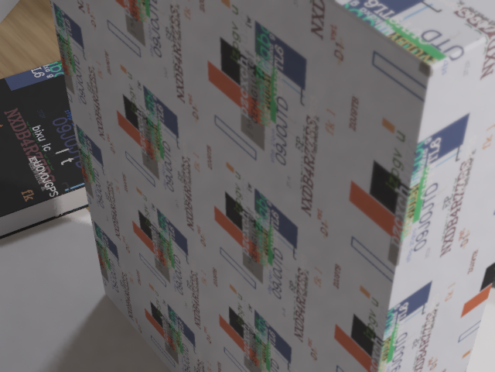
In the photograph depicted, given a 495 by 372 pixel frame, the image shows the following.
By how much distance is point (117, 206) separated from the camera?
16.96 inches

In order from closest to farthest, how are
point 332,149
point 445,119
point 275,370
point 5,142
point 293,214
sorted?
point 445,119 → point 332,149 → point 293,214 → point 275,370 → point 5,142

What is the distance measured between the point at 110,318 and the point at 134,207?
119 mm

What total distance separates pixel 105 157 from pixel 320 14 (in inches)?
7.99

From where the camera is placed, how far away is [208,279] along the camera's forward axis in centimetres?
37.7

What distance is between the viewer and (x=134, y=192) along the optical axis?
0.40 metres

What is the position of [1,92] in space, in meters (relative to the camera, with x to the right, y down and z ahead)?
(-0.163, -0.062, 0.613)

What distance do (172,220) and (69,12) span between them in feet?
0.30

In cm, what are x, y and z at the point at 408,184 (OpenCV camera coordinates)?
(4.0, 0.0, 23.2)

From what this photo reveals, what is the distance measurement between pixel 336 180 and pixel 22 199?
32.8cm

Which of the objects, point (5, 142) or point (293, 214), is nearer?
point (293, 214)

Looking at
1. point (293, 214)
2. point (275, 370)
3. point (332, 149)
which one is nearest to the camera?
point (332, 149)

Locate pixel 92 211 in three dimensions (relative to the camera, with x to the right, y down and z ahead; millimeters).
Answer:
(-78, 13, 467)

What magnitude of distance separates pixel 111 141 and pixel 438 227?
0.593ft

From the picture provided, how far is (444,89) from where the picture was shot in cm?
21.4

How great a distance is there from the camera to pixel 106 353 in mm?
493

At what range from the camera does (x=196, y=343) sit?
0.43 meters

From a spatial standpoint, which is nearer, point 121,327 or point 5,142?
point 121,327

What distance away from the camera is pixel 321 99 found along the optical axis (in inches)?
9.70

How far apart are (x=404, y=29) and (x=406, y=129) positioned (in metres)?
0.02

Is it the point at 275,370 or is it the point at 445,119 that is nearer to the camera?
the point at 445,119

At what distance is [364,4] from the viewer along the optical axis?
22.2 cm

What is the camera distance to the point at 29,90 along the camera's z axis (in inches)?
24.20
